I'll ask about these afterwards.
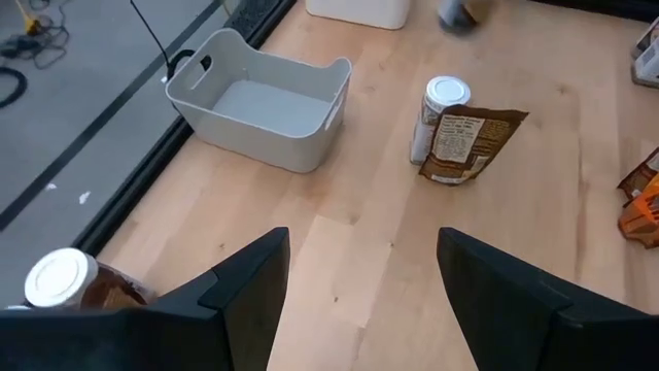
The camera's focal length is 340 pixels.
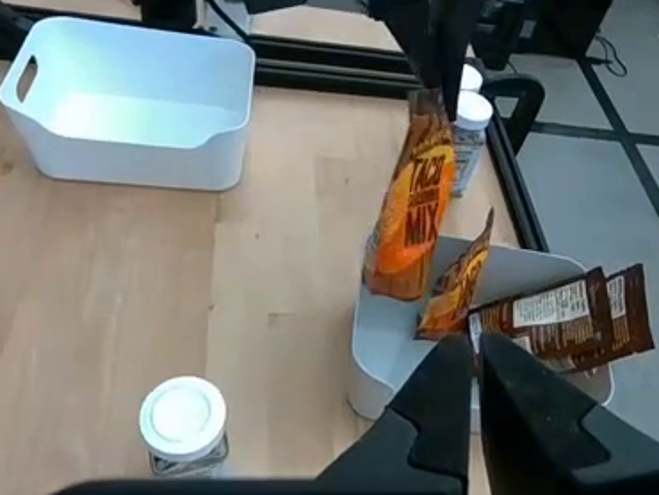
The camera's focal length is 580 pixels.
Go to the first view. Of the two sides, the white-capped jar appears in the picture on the left.
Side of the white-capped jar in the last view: left.
